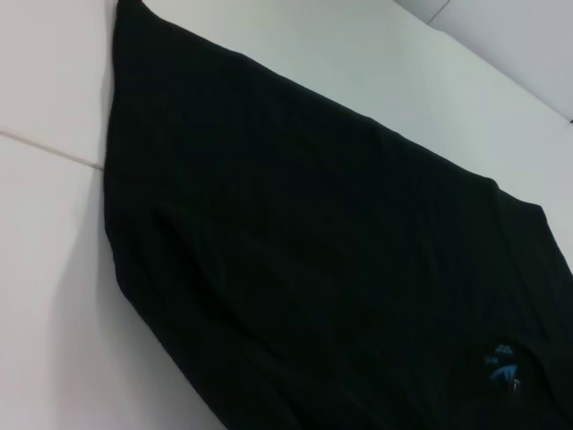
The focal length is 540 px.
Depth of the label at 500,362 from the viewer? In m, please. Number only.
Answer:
0.407
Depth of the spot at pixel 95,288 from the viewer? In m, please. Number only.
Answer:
0.248
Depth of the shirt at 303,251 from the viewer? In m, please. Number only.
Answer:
0.348
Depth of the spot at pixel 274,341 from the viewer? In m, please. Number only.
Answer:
0.286
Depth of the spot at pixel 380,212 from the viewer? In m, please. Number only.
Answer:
0.433
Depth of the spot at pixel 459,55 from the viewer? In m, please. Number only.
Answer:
0.881
